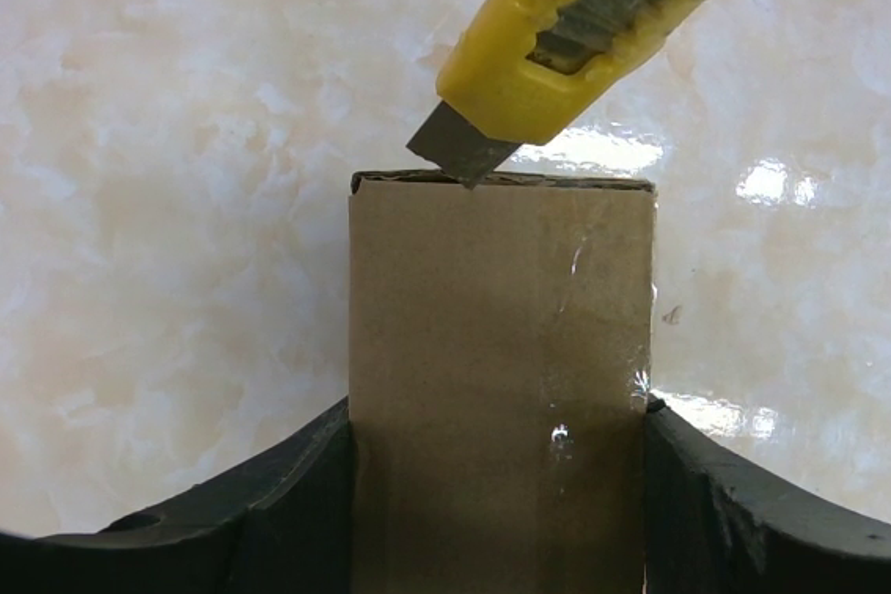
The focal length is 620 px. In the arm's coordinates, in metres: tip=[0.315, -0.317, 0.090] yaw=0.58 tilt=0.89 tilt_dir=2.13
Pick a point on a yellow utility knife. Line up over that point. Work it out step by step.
Yellow utility knife: at (569, 21)
Where the gripper would land: (499, 408)
Gap right in the picture ≈ 0.009 m
Gap up in the picture ≈ 0.055 m
Picture right, in the arm's axes = (cos(yaw), sin(yaw)) = (cos(0.58), sin(0.58)) = (0.836, 0.548)
Picture up, in the arm's axes = (-sin(yaw), cos(yaw)) = (-0.548, 0.836)
Move = gap right × picture right + gap up × picture up = 0.009 × (0.836, 0.548) + 0.055 × (-0.548, 0.836) = (-0.023, 0.051) m
Target = tip + move = (0.315, -0.317) + (-0.023, 0.051) = (0.292, -0.266) m
Length of the move = √((-0.023)² + 0.051²) = 0.056 m
Lined up to begin with (within 0.02 m)? 0.056 ≥ 0.02, so no
